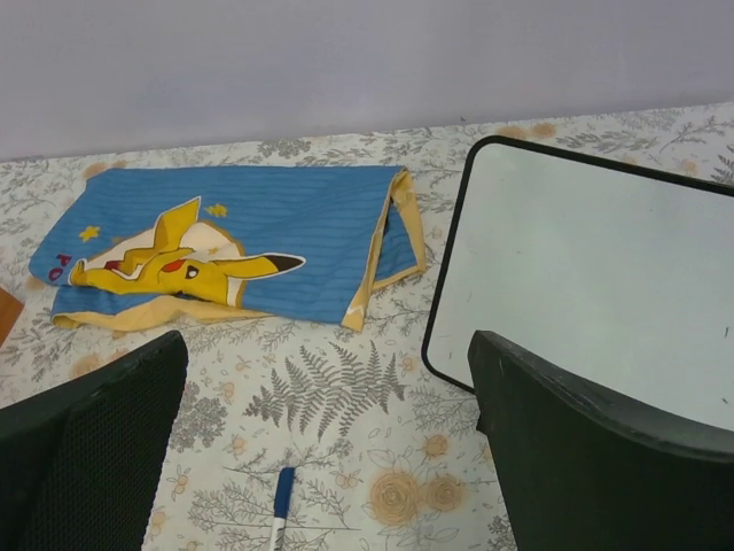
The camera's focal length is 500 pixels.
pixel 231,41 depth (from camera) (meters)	0.596
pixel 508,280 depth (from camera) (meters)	0.384
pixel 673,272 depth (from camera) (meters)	0.323
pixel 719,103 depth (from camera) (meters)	0.613
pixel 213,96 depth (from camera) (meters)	0.663
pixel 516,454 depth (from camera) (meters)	0.117
